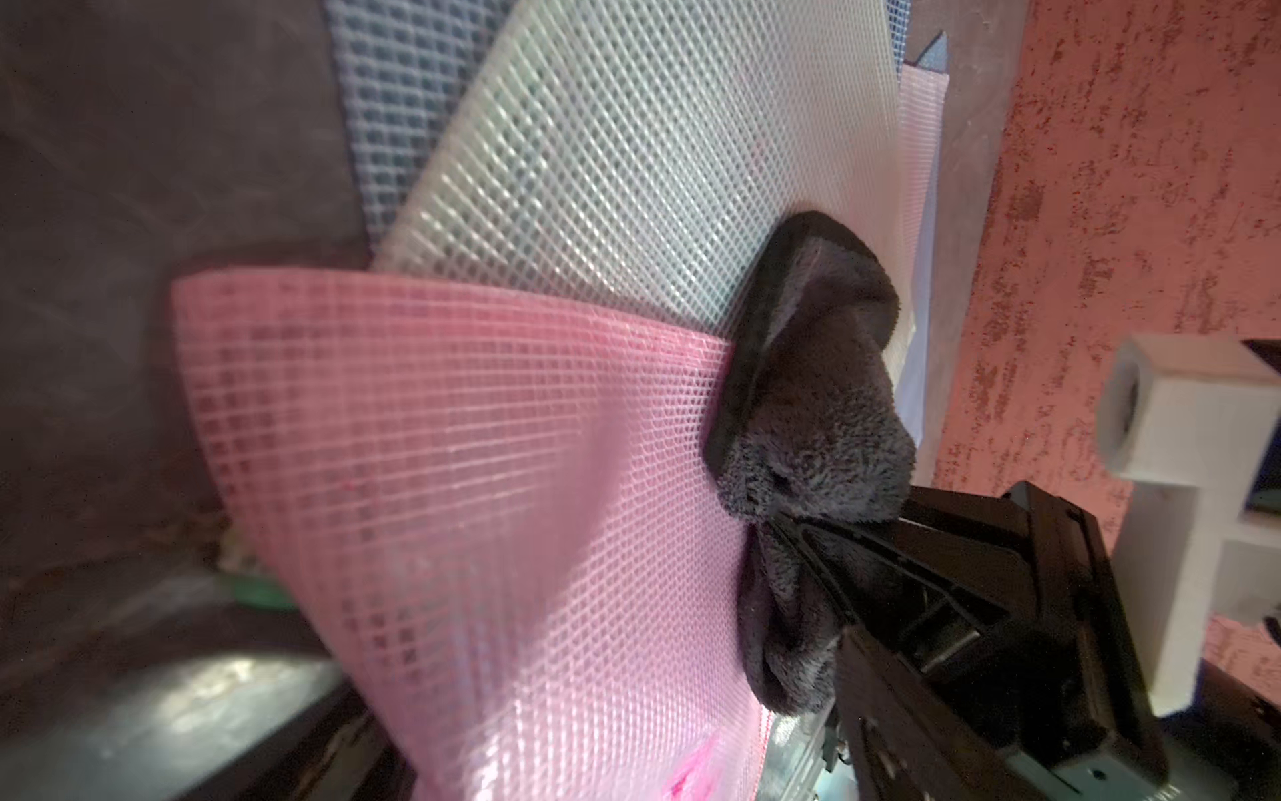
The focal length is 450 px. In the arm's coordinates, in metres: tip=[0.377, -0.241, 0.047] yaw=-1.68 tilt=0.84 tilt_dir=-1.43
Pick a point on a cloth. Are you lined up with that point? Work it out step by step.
Cloth: pixel (812, 415)
Spot straight below the gripper: (559, 589)
Error right in the picture ≈ 0.076 m
Error up in the picture ≈ 0.030 m
Picture right, in the arm's axes = (cos(yaw), sin(yaw)) = (cos(-1.68), sin(-1.68)) = (-0.109, -0.994)
Picture up, in the arm's axes = (-sin(yaw), cos(yaw)) = (0.994, -0.109)
Move = error right * picture right + error up * picture up = 0.076 * (-0.109, -0.994) + 0.030 * (0.994, -0.109) = (0.022, -0.079) m
New position = tip + move = (0.377, -0.241) + (0.022, -0.079) = (0.399, -0.320) m
Length of the move = sqrt(0.022^2 + (-0.079)^2) = 0.082 m
Lined up (within 0.02 m)? 0.082 >= 0.02, so no
